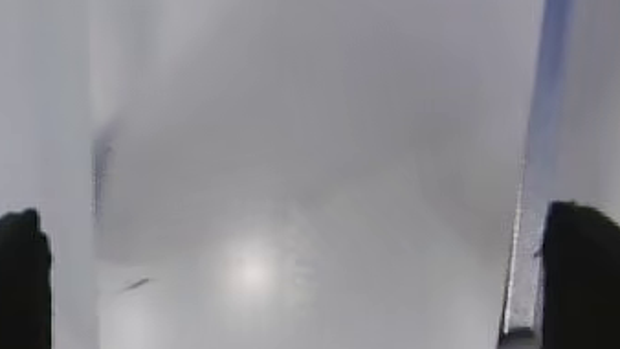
Input: alignment move for the eraser, in centimetres? Roughly is fine.
Output: Right 0 cm, up 1 cm
